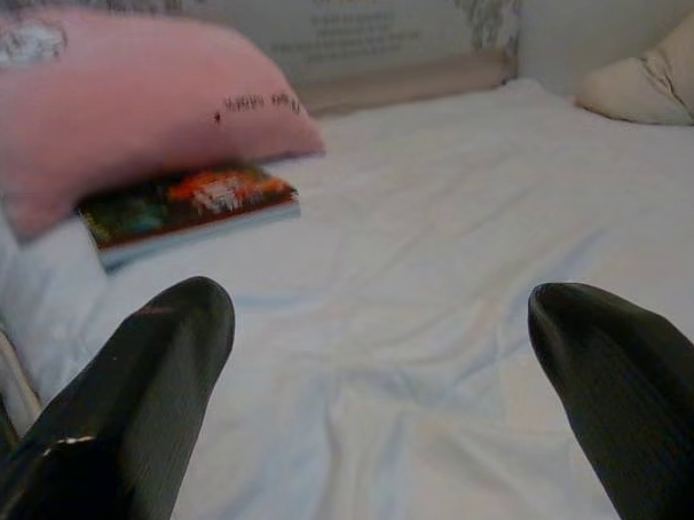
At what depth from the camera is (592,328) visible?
0.08 meters

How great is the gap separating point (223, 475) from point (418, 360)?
14.1cm

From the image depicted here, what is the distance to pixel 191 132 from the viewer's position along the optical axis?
52.8 centimetres

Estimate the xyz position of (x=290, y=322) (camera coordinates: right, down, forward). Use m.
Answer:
(-0.042, 0.046, 0.345)

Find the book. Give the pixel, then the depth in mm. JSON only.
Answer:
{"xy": [186, 207], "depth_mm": 474}

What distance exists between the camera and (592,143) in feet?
2.52

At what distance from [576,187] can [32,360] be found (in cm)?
61.8

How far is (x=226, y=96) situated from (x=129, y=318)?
0.53 m

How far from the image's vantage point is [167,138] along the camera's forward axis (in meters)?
0.51

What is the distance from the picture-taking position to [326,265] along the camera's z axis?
0.41m

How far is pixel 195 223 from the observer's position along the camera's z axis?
448mm

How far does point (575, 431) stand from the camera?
0.291ft

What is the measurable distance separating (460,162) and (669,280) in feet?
1.07

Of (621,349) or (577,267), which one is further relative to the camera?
(577,267)

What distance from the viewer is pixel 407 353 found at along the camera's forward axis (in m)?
0.32

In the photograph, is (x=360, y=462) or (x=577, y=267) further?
(x=577, y=267)

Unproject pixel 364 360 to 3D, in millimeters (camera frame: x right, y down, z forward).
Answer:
(12, 68, 314)

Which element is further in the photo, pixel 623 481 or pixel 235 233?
pixel 235 233
